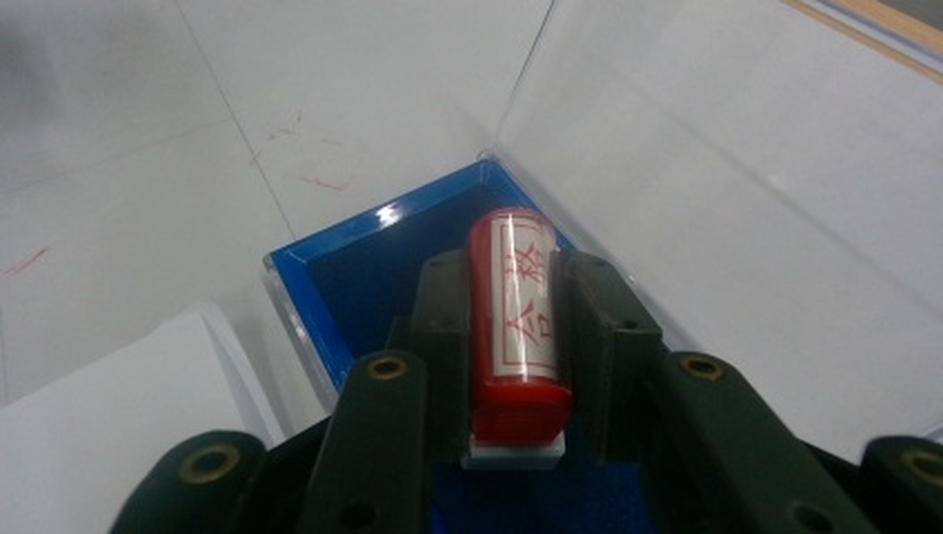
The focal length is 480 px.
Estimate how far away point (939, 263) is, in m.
0.17
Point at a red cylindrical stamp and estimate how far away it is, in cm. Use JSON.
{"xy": [521, 399], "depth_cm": 8.2}
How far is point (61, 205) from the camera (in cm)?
18.1
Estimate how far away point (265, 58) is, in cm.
23.4
